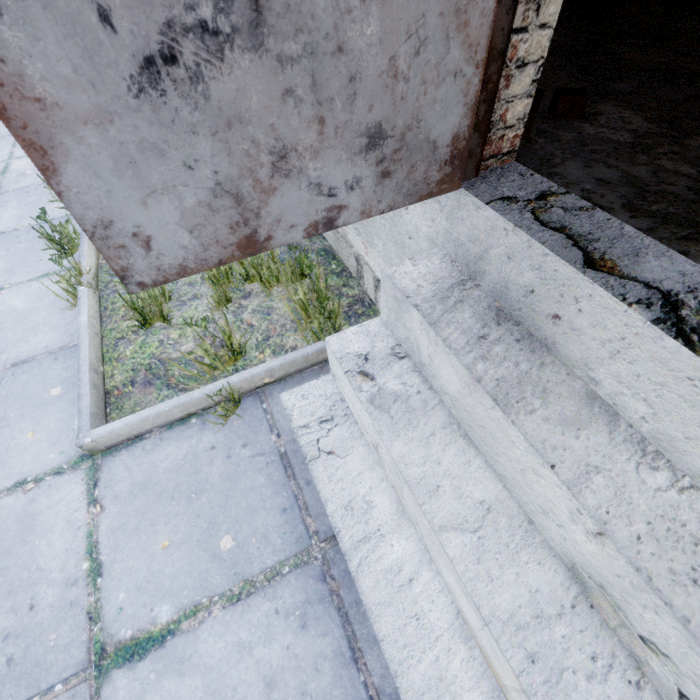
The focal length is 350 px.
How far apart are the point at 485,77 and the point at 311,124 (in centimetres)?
59

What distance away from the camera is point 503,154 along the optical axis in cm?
136

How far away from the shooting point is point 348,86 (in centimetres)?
89

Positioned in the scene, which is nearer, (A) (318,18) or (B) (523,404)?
(A) (318,18)

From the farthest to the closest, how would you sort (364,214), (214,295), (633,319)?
(214,295) → (364,214) → (633,319)

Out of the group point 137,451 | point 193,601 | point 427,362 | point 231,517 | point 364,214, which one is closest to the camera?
point 364,214

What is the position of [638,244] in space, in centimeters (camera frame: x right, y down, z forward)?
(86, -32, 105)

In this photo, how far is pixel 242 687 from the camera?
1.38m

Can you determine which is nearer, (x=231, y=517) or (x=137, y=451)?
(x=231, y=517)

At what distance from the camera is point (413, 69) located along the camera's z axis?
3.05 ft

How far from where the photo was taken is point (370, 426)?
1.47m

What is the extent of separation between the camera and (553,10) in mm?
1049

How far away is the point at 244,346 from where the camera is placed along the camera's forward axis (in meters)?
2.31

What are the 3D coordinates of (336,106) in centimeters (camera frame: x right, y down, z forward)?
(-4, -63, 91)

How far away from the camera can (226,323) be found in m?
2.10

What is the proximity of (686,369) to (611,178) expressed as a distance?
823 mm

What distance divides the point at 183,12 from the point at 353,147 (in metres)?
0.48

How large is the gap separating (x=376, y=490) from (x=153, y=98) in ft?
4.87

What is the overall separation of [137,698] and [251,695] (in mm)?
453

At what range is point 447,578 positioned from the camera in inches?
48.1

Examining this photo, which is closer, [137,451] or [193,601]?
[193,601]

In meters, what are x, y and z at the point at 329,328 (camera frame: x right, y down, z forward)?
(-0.13, -0.13, 2.19)

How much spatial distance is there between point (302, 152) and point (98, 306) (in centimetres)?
258
